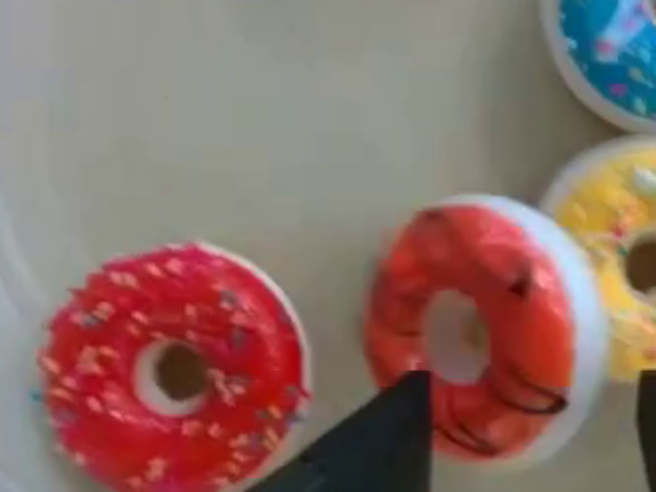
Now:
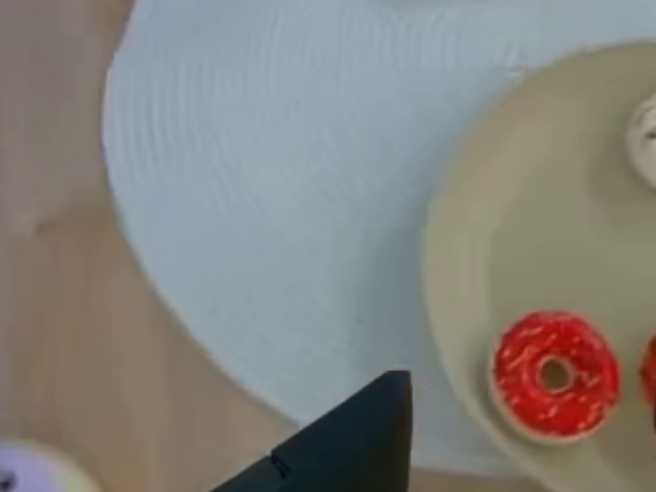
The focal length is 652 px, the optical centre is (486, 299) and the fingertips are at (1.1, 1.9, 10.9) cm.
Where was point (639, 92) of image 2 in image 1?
out of view
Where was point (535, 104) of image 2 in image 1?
out of view
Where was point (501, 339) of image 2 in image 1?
[50, 333]
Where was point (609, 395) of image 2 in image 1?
[273, 411]
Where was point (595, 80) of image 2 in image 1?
out of view
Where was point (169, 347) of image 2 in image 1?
out of view
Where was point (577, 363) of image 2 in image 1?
[214, 349]
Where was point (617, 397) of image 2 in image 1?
[294, 409]
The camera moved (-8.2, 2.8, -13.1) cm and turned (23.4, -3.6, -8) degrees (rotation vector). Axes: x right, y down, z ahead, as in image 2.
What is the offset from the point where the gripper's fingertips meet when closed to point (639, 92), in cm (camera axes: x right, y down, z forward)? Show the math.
Match in image 1: out of view, so can't triangulate
Depth ≈ 27.8 cm
Right of the camera = (x - centre x) * depth / focal length = (639 - 486) * 27.8 / 652 = 6.5 cm
Down from the camera = (y - centre y) * depth / focal length = (92 - 299) * 27.8 / 652 = -8.8 cm
From the fingertips = (right, down, depth) - fingertips = (6.5, -8.8, 27.8) - (1.1, 1.9, 10.9) = (5.4, -10.7, 16.9) cm
Between the fingers? no
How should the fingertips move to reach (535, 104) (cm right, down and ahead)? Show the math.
Match in image 1: out of view, so can't triangulate
Depth ≈ 27.0 cm
Right of the camera = (x - centre x) * depth / focal length = (535 - 486) * 27.0 / 652 = 2.0 cm
Down from the camera = (y - centre y) * depth / focal length = (104 - 299) * 27.0 / 652 = -8.1 cm
From the fingertips = (right, down, depth) - fingertips = (2.0, -8.1, 27.0) - (1.1, 1.9, 10.9) = (0.9, -10.0, 16.1) cm
Between the fingers? no
